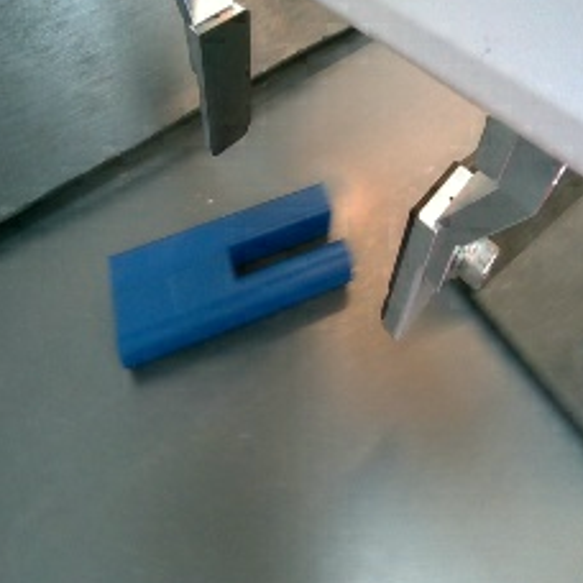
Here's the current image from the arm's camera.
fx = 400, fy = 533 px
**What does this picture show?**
A slotted blue piece rests on a grey surface near the open metal fingers of a gripper.

**What's the distance to pixel (515, 200) from the camera position?**
about 9.3 cm

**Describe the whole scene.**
A blue block with a slot cut into one end lies on a grey, slightly shiny surface. Two metal gripper fingers reach in from the top and right of the view, and neither is holding the block. Dark seams or edges cross the surface at the upper left and on the right.

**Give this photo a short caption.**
Blue slotted block beneath an open gripper

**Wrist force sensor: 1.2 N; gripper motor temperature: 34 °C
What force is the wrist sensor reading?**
1.2 N

